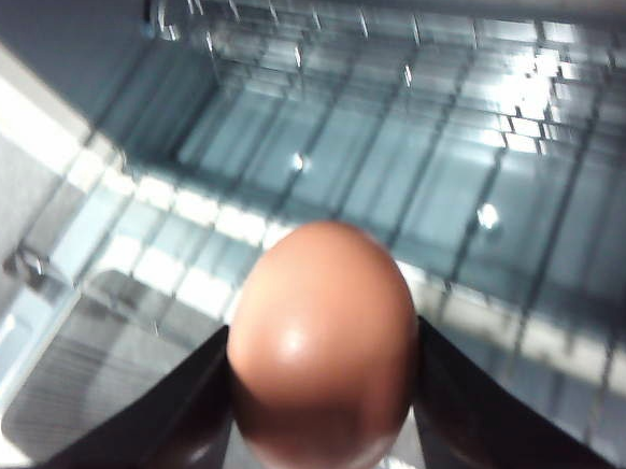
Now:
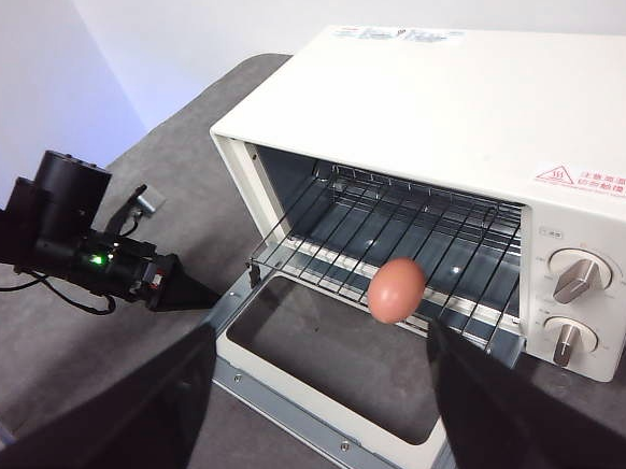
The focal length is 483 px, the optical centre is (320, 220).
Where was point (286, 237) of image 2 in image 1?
[114, 171]
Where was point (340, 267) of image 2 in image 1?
[231, 235]
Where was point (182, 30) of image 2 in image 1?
out of view
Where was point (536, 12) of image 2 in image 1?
out of view
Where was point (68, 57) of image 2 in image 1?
out of view
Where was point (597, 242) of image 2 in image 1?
out of view
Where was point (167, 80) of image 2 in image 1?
out of view
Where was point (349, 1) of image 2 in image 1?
out of view
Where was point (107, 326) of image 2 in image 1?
out of view
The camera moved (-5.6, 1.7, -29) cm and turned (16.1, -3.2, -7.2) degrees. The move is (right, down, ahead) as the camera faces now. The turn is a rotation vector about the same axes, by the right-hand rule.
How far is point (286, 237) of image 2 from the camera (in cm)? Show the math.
Same point in image 1: (114, 171)
Lens distortion: small
With the camera's turn undone = (114, 171) rotated by (-16.1, 3.2, 7.2) degrees = (144, 284)
Parallax in x = 144 − 286 = -142 px
Pixels from centre = 144 − 320 = -176 px
Depth = (focal length × move right − pixels from centre × move ahead) ÷ parallax = (483 × (-5.6) − (-176) × (-29)) ÷ (-142) = (-2704.8 − 5104) ÷ (-142) = -7808.8 ÷ (-142) = 55.0 cm
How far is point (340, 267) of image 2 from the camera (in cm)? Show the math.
Same point in image 1: (231, 235)
Lens distortion: small
With the camera's turn undone = (231, 235) rotated by (-16.1, 3.2, 7.2) degrees = (245, 364)
Parallax in y = 364 − 267 = 97 px
Pixels from centre = 364 − 220 = 144 px
Depth = (focal length × move down − pixels from centre × move ahead) ÷ parallax = (483 × 1.7 − 144 × (-29)) ÷ 97 = (821.1 − (-4176)) ÷ 97 = 4997.1 ÷ 97 = 51.5 cm
